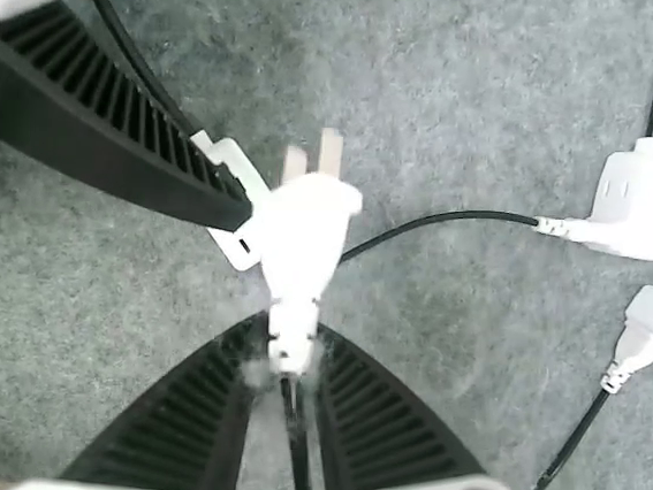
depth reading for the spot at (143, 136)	112 millimetres.
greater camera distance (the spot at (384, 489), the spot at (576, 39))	The spot at (576, 39).
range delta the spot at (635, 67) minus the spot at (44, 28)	147 millimetres.
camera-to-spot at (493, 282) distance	261 millimetres.
